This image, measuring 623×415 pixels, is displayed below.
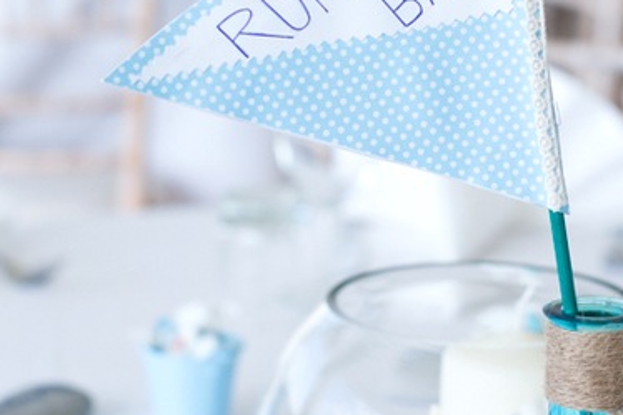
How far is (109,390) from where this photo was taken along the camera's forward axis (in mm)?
1042

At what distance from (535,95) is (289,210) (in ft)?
2.12

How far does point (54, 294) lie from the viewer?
1233 millimetres

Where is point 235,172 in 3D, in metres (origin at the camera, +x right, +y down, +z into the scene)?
(-0.11, -0.05, 2.40)

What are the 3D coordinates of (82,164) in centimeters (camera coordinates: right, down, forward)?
(-33, -6, 233)

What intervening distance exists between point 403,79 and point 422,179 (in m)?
0.65

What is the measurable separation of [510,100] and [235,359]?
0.40 m

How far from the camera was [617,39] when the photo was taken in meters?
2.27

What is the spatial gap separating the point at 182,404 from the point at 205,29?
1.31 ft

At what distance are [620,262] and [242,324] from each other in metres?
0.34

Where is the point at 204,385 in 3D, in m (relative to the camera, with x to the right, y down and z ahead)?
(-0.06, 0.11, 0.96)

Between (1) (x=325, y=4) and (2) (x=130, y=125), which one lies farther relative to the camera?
(2) (x=130, y=125)

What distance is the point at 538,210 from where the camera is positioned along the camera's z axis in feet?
4.57

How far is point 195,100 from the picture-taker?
2.01 feet

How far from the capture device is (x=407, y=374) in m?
0.72

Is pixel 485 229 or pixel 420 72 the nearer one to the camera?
pixel 420 72

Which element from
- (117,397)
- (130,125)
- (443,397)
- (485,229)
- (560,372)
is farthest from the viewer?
(130,125)

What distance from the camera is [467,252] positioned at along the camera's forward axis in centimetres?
129

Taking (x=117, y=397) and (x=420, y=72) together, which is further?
(x=117, y=397)

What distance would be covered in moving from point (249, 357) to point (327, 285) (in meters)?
0.13

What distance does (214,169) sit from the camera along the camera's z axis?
2.42m

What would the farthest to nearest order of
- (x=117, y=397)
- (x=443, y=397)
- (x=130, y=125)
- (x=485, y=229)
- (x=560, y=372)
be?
(x=130, y=125), (x=485, y=229), (x=117, y=397), (x=443, y=397), (x=560, y=372)

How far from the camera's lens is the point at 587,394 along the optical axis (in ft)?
1.88
